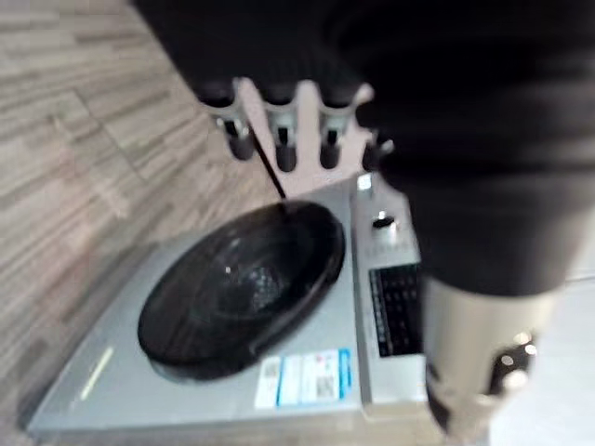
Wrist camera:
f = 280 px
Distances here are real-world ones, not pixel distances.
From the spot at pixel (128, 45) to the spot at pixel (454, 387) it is 139.0 cm.
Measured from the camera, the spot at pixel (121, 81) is 97.3 cm away.
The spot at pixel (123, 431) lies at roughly 42.1 cm from the camera.
